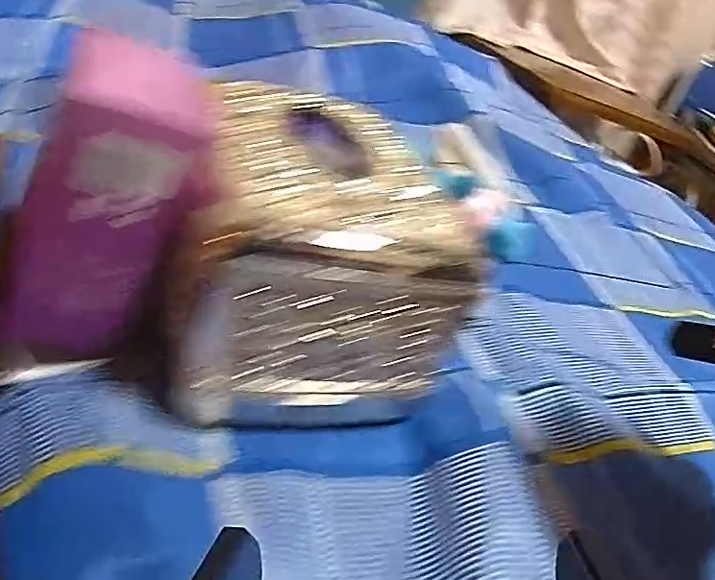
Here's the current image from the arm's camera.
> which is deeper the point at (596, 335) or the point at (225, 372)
The point at (596, 335).
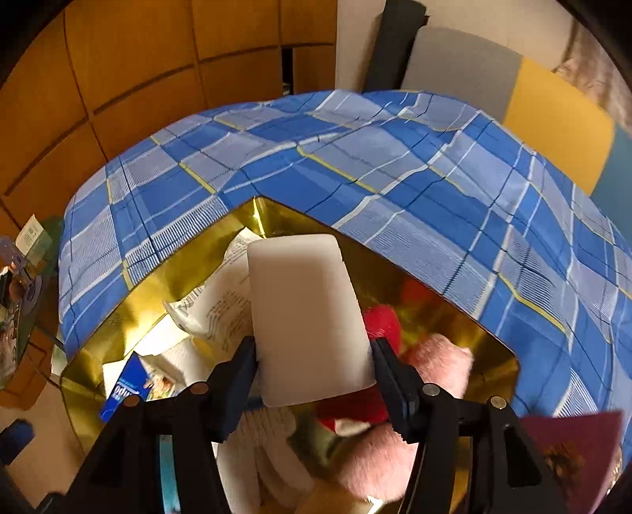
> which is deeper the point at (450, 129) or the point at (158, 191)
The point at (450, 129).
